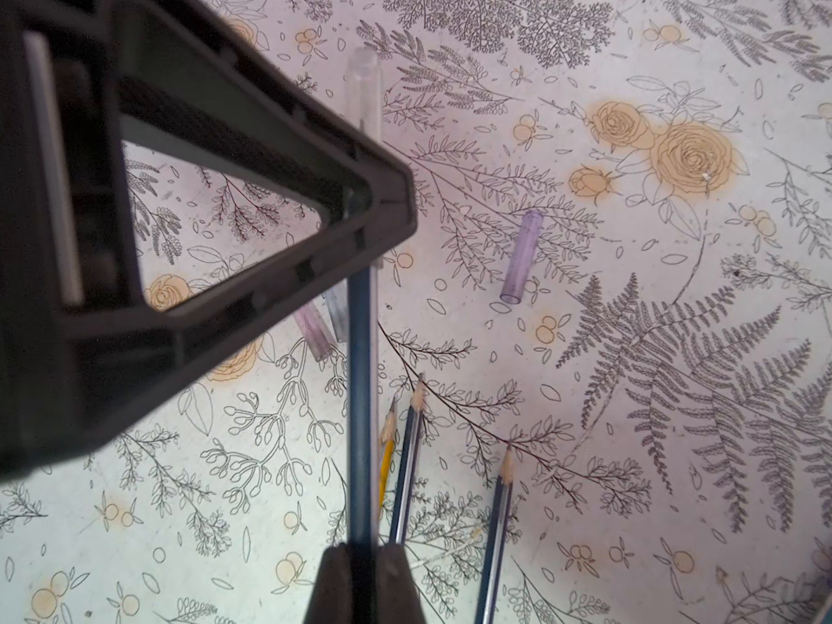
side offset the purple cover @ 521,256:
right by 7.8 cm
up-down alignment to the purple cover @ 521,256, tool frame:
up by 2.4 cm
the purple cover @ 521,256 range from camera:
21.3 cm
